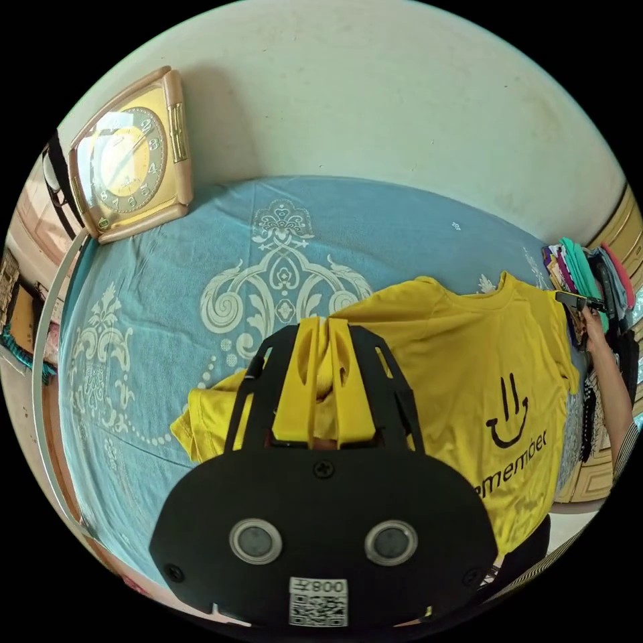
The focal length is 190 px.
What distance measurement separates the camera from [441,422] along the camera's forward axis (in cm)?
20.0

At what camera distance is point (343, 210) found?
32.7 cm

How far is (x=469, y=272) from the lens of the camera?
0.303m

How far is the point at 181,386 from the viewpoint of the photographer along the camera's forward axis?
0.202 meters

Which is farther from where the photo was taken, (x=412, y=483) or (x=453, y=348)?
(x=453, y=348)

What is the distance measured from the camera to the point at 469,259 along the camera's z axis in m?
0.316

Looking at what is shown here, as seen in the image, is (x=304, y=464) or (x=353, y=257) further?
(x=353, y=257)

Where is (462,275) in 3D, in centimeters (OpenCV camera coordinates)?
(26.5, -9.8, 29.8)

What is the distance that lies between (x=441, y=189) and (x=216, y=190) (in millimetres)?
603

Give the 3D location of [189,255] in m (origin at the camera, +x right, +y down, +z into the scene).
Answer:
(-0.241, -0.126, 0.270)

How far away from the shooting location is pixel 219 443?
0.168m

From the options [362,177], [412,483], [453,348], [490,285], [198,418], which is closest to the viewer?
[412,483]

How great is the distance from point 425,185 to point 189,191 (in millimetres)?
585

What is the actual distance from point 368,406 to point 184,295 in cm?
30.4

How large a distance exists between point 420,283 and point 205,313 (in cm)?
30.5

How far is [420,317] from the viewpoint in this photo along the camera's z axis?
23.5 cm

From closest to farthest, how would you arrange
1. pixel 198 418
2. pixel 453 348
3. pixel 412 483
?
pixel 412 483 → pixel 198 418 → pixel 453 348

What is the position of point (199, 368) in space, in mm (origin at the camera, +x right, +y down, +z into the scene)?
(-165, 54, 213)

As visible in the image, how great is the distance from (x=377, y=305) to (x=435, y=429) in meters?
0.181

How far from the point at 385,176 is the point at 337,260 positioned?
13.08 inches

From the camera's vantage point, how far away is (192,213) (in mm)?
306

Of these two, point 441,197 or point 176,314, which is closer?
point 176,314

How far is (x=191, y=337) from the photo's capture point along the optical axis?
22.5 cm
